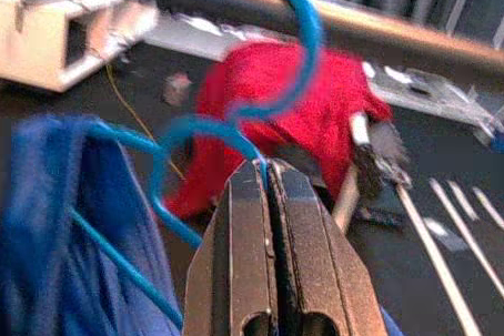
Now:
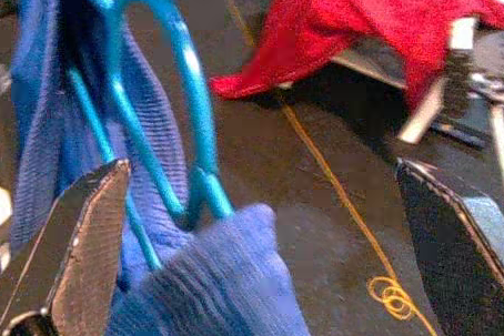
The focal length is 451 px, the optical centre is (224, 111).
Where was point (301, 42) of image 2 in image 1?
[226, 158]
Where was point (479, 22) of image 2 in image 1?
[368, 119]
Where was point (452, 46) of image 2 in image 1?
[354, 141]
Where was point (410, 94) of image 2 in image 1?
[328, 190]
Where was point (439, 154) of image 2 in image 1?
[367, 241]
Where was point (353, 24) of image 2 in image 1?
[269, 135]
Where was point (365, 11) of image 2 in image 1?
[277, 123]
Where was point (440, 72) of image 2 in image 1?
[349, 166]
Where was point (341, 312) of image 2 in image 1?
out of view
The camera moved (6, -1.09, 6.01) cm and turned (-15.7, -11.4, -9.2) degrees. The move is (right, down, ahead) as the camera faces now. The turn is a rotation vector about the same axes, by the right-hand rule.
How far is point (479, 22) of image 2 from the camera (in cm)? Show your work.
Same point in image 1: (368, 119)
Lens distortion: small
Corrected for the turn = (368, 119) rotated by (15.7, 11.4, 9.2) degrees = (488, 22)
Parallax in x = 488 - 479 = 9 px, too small to triangulate
Depth ≈ 116.9 cm
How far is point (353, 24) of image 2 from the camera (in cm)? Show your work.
Same point in image 1: (269, 135)
Lens distortion: small
Corrected for the turn = (269, 135) rotated by (15.7, 11.4, 9.2) degrees = (370, 23)
Parallax in x = 370 - 353 = 17 px
Pixels from centre = 370 - 224 = 146 px
Depth = (focal length × move right - pixels from centre × move ahead) / parallax = (451 × 6 - 146 × 6.01) / 17 = (2706 - 877.46) / 17 = 1828.54 / 17 = 107.6 cm
